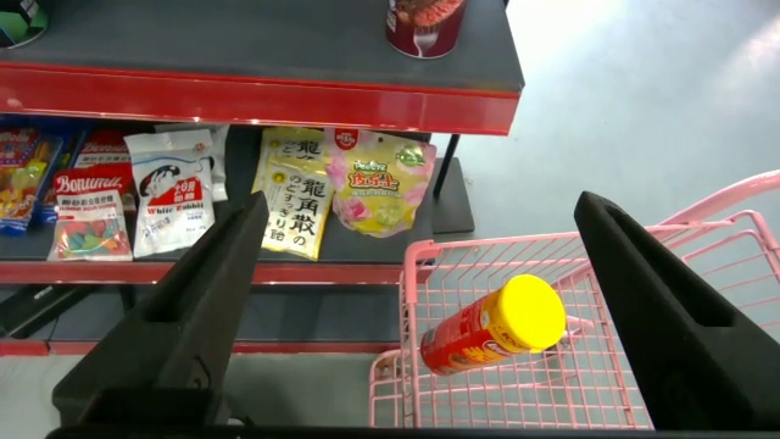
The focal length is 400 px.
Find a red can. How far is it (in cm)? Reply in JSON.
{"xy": [495, 328], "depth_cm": 37.6}
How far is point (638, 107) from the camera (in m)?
1.769
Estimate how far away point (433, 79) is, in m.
0.336
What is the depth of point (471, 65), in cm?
34.7
